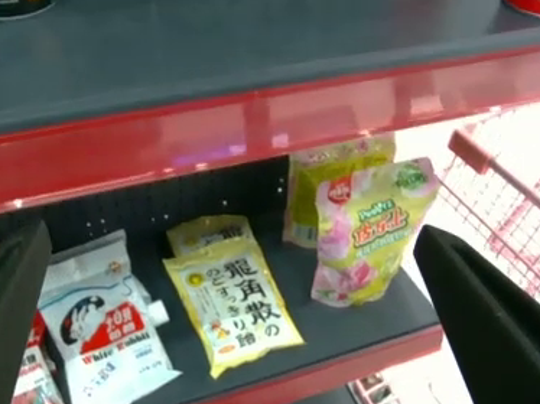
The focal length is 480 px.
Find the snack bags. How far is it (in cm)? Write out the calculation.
Location: (237, 310)
Endpoints: (191, 320), (274, 284)
Apparent span = √((274 - 191)² + (320 - 284)²) = 90 px
True span ≈ 12.6 cm
Distance = focal length × true span / apparent span = 480 × 12.6 / 90 = 67.2 cm
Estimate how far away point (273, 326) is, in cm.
61.8
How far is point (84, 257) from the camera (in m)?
0.632
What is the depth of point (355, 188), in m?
0.569
